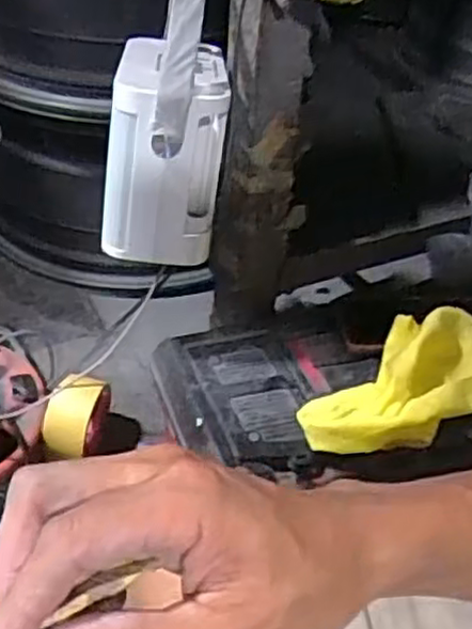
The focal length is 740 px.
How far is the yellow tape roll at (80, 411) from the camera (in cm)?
83.6
